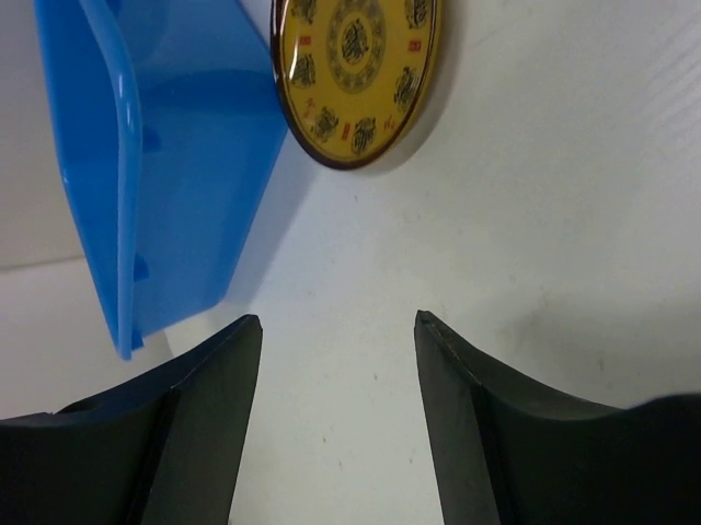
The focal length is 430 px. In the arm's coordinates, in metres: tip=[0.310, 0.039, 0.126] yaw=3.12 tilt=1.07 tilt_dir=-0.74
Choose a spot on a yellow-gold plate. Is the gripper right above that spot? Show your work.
Yellow-gold plate: pixel (354, 60)
Spot straight below the gripper: (511, 271)
Error right in the image ≈ -0.106 m
Error up in the image ≈ 0.109 m
Image right, in the arm's axes = (cos(yaw), sin(yaw)) = (cos(3.12), sin(3.12)) = (-1.000, 0.022)
Image up, in the arm's axes = (-sin(yaw), cos(yaw)) = (-0.022, -1.000)
Move = error right * image right + error up * image up = -0.106 * (-1.000, 0.022) + 0.109 * (-0.022, -1.000) = (0.104, -0.111) m
Target = tip + move = (0.310, 0.039) + (0.104, -0.111) = (0.414, -0.072) m
Distance to move = sqrt(0.104^2 + (-0.111)^2) = 0.152 m
Lined up (within 0.02 m)? 0.152 >= 0.02, so no
